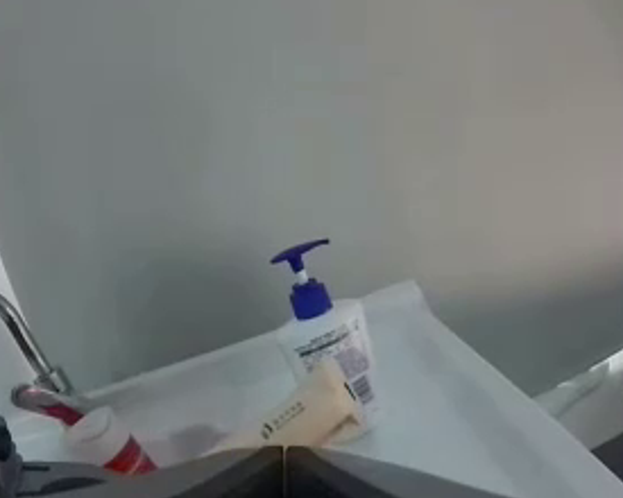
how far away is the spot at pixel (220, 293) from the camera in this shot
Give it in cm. 56.8 cm
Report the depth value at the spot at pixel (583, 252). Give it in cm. 55.6 cm
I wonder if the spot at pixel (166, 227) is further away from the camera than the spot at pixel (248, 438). Yes
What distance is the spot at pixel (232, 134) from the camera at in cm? 53.1 cm
